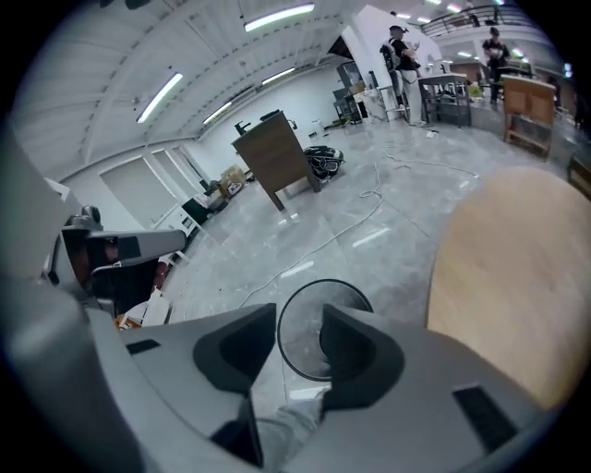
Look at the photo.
[INFO] estimated depth of the spot at (202, 260): 159 centimeters
[INFO] the spot at (293, 150) vs the spot at (247, 219) nearer camera: the spot at (293, 150)
[INFO] depth to the spot at (396, 252): 56 centimeters
[INFO] the spot at (247, 219) → the spot at (202, 260) length: 80 centimeters
[INFO] viewer distance to the spot at (215, 169): 506 centimeters
